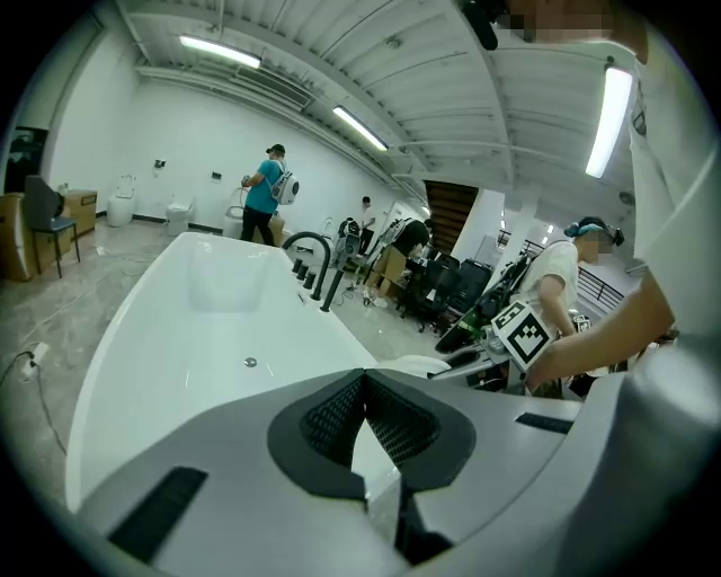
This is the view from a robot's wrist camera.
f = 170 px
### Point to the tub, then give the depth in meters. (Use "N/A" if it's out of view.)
(214,338), 0.77 metres

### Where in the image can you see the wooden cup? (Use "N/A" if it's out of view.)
N/A

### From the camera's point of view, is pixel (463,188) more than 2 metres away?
Yes.

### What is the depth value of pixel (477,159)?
Approximately 2.13 metres.

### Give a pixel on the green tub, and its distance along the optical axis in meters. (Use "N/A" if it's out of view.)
N/A

